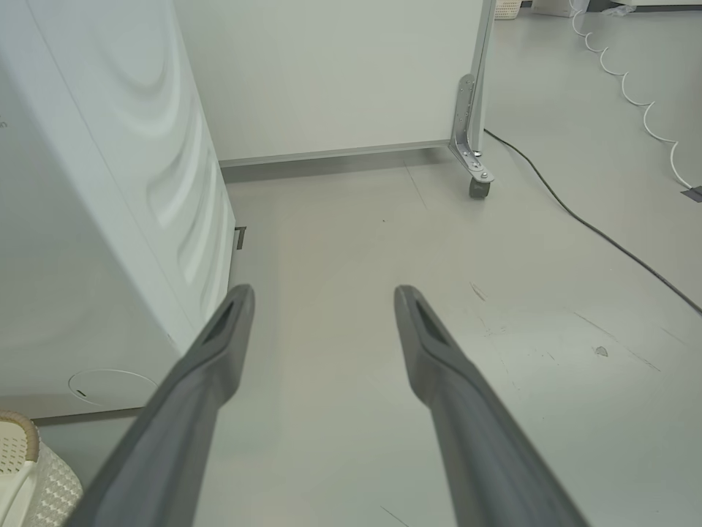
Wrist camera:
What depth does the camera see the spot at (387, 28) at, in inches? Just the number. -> 31.1
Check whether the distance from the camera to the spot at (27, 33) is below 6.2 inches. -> nope
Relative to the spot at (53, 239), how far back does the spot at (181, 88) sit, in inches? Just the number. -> 11.0
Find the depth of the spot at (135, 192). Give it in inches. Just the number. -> 13.4
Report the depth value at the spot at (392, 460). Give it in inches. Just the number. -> 18.2
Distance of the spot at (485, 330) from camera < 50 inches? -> yep
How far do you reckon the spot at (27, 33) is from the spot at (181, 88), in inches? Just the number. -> 14.4
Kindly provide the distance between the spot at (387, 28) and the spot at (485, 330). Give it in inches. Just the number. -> 25.3
